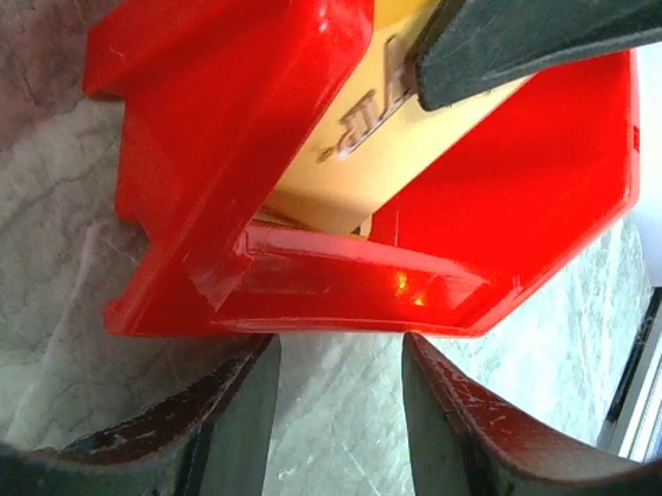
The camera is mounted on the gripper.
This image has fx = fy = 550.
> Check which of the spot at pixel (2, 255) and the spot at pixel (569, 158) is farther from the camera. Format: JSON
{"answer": "spot at pixel (569, 158)"}
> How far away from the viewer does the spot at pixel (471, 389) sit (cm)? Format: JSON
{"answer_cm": 9.9}
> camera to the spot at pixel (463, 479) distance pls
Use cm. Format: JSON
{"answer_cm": 6.5}
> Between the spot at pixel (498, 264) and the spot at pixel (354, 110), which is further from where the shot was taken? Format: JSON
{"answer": "spot at pixel (498, 264)"}
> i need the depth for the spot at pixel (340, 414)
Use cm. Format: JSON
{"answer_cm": 17.2}
